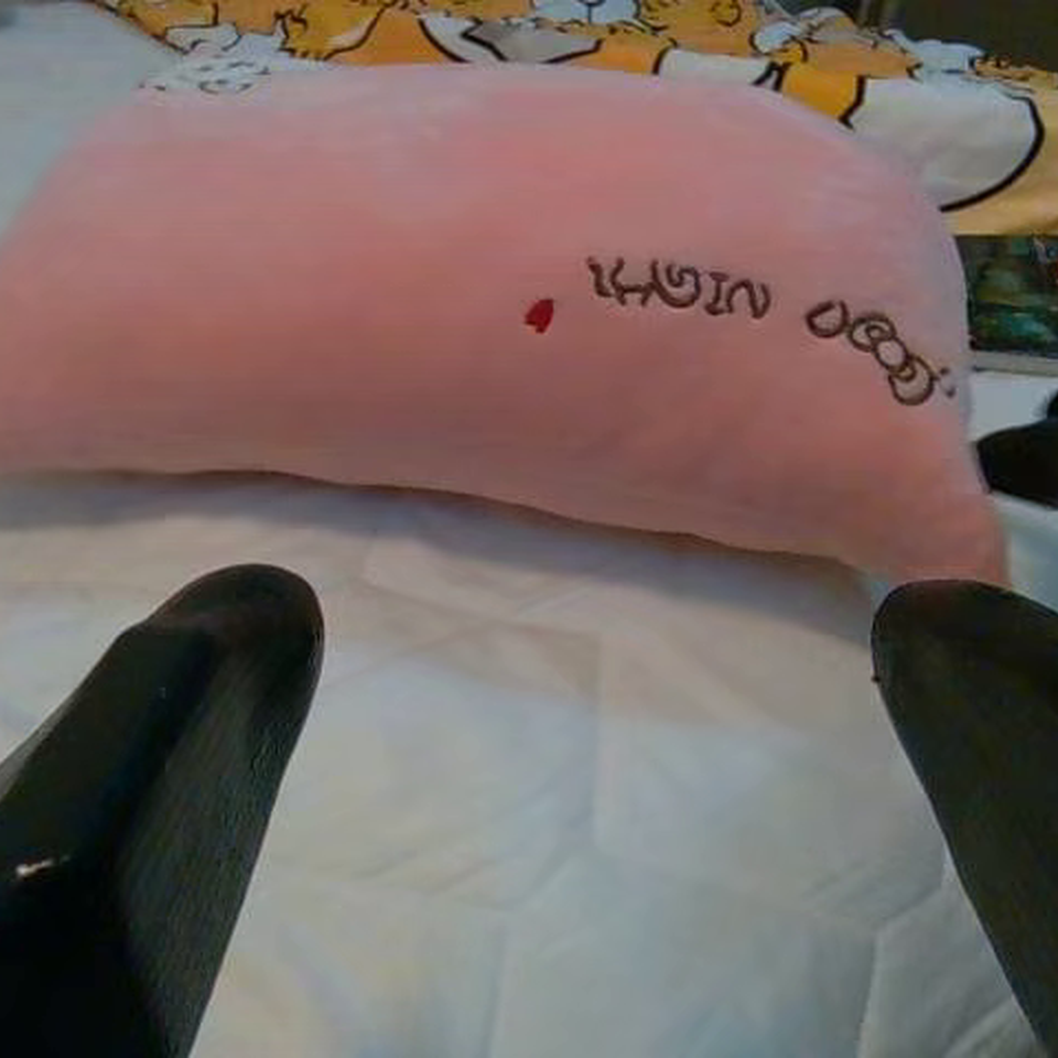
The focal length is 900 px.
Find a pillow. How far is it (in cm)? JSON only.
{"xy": [642, 303], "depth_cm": 26.5}
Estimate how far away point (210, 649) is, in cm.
7.6
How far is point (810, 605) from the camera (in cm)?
32.3
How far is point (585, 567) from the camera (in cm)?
32.8
